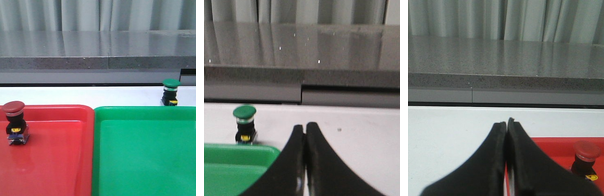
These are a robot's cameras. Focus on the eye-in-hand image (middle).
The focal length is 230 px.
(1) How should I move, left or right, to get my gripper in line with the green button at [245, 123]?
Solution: left
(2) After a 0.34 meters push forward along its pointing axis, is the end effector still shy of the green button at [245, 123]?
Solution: No.
